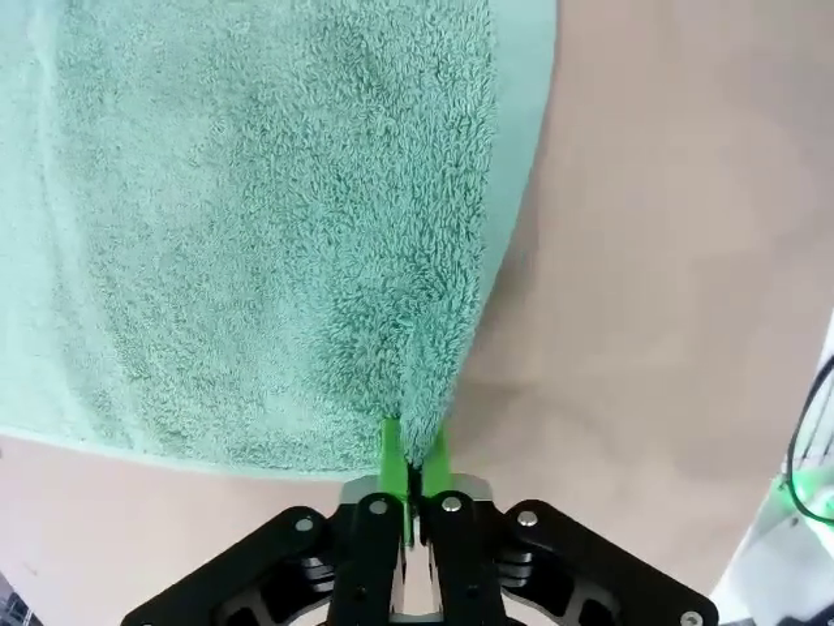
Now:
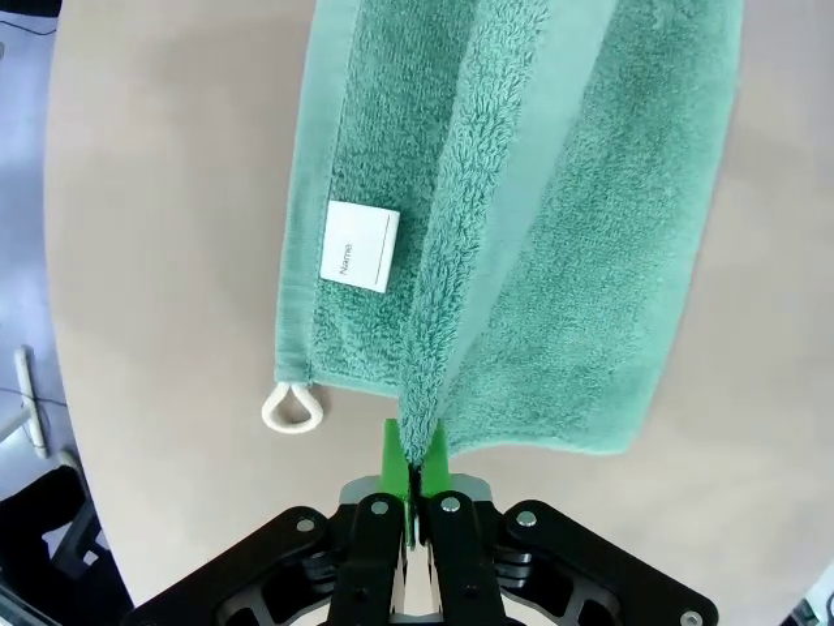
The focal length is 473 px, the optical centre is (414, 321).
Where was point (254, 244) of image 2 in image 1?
out of view
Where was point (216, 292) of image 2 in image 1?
out of view
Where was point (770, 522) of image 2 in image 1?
hidden
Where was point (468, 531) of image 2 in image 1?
on the gripper
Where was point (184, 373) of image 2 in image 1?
out of view
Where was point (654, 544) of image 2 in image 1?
hidden
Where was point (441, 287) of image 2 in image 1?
moved
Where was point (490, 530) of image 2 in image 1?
on the gripper
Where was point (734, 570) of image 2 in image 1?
out of view
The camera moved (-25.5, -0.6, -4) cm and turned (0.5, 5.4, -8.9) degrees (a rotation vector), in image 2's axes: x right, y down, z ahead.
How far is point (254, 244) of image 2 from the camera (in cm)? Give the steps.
Same point in image 1: out of view, so can't triangulate
Depth by eye ≈ 19.0 cm
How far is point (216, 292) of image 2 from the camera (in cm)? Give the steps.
Same point in image 1: out of view, so can't triangulate
Depth by eye ≈ 19.9 cm
